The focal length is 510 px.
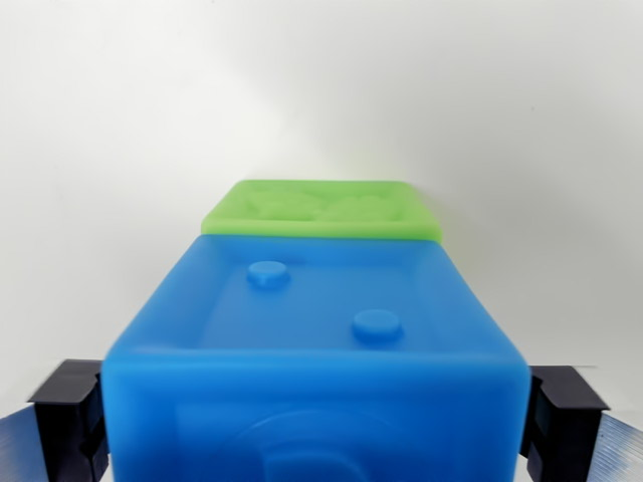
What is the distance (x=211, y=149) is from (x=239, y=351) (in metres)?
0.103

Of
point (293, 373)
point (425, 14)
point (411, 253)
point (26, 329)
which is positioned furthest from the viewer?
point (26, 329)

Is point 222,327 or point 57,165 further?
point 57,165

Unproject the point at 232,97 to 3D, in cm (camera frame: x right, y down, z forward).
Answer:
(-2.9, -4.4, 15.3)

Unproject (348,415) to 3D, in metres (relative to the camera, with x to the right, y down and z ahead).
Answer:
(0.002, 0.023, 0.069)

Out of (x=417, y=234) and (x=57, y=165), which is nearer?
(x=417, y=234)

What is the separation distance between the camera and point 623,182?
0.523 ft

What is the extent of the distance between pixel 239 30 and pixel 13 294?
0.375 feet

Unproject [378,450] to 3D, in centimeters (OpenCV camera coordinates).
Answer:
(0.7, 2.9, 7.1)

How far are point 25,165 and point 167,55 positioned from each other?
0.186 ft

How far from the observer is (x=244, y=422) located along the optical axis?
0.068m

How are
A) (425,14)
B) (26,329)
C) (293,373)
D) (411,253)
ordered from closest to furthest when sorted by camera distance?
(293,373), (411,253), (425,14), (26,329)

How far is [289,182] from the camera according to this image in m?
0.155

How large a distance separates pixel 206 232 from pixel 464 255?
90mm

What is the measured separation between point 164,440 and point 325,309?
2.9cm

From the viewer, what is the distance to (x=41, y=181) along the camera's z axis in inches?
6.32

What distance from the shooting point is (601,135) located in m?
0.156

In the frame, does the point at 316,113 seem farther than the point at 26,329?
No

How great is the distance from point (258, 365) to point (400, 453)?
0.024 metres

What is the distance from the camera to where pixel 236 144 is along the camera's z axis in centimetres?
15.7

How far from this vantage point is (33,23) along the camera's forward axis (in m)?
0.148

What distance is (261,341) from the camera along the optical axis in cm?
7.0

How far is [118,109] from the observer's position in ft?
0.506
